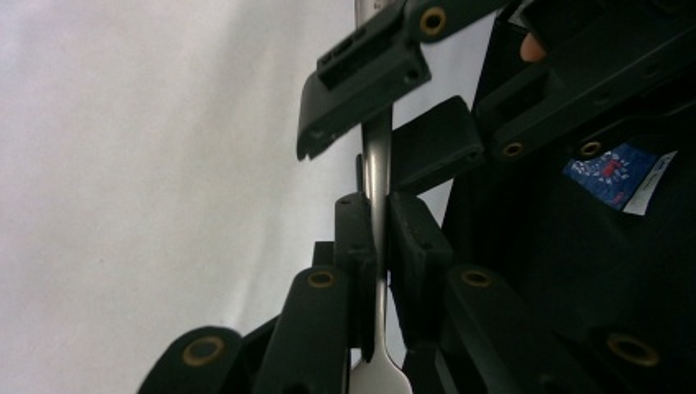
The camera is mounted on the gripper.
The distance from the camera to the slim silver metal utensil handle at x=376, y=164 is 9.1 cm.
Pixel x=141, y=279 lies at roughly 15.1 cm from the camera.
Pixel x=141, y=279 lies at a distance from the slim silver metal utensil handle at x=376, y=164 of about 12.0 cm.
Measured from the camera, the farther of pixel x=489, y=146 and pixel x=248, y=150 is pixel x=248, y=150.
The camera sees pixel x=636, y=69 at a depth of 8.4 cm.
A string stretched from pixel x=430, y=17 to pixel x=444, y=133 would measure 4.7 cm.
